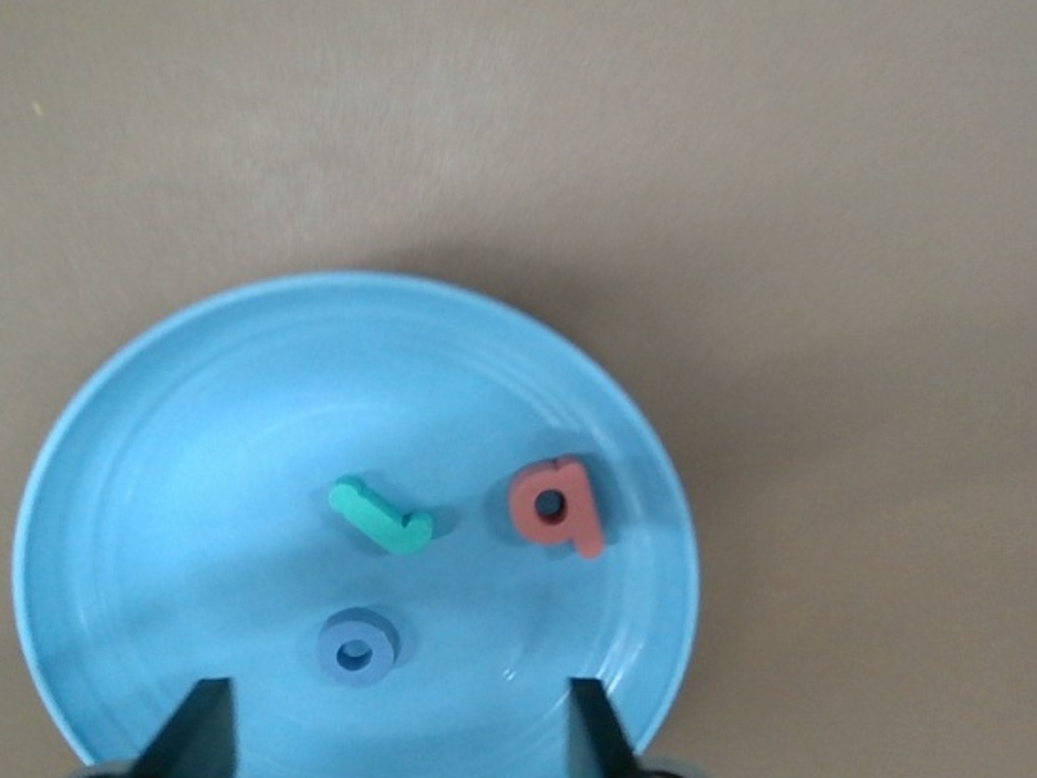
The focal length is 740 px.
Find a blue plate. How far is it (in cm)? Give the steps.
Location: (178, 517)
Edge pixels: (12, 574), (697, 574)
Size in pixels = 697 - 12 = 685 px
Physical size ≈ 19.4 cm
Distance from the camera = focal length * physical size / size in pixels = 740 * 19.4 / 685 = 21.0 cm
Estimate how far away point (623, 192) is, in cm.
20.7
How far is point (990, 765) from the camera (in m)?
0.262
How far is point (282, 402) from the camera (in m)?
0.214
